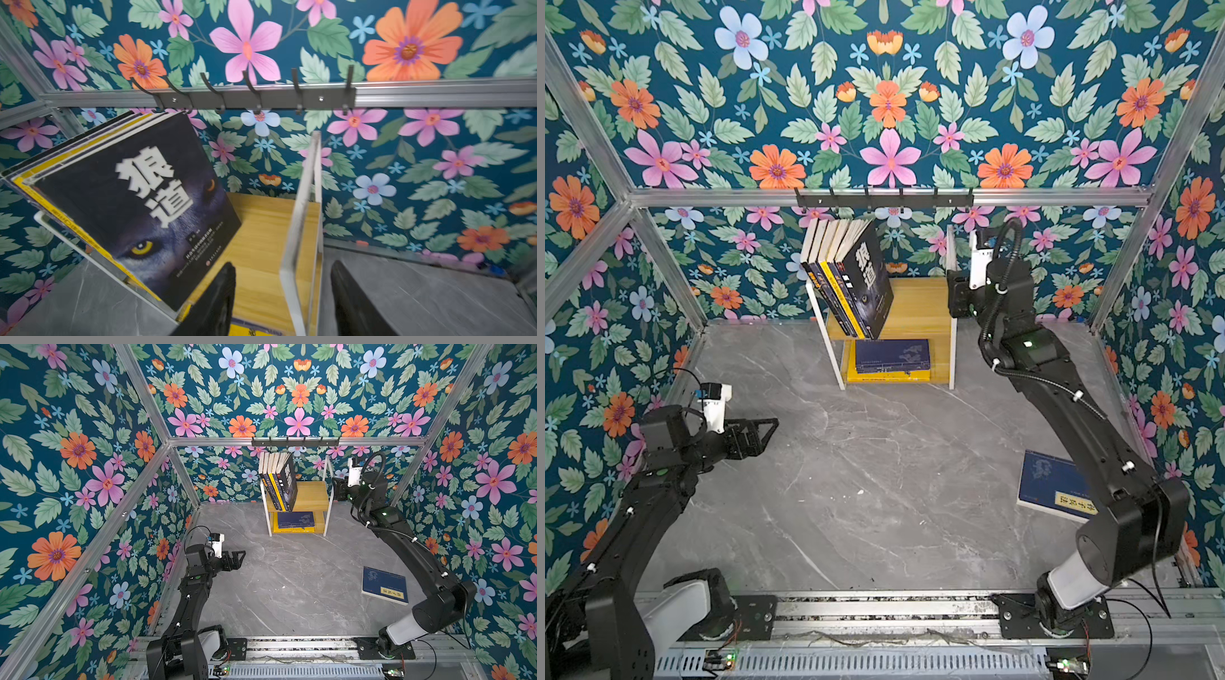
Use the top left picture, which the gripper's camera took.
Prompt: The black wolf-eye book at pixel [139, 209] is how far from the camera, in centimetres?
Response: 21.6

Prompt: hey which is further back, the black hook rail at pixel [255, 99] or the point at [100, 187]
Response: black hook rail at pixel [255, 99]

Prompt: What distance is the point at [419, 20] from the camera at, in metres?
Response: 0.254

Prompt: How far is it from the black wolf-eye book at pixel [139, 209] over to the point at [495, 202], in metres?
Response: 0.607

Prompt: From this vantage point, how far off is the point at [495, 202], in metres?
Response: 0.372

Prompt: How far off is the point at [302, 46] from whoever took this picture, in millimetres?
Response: 306

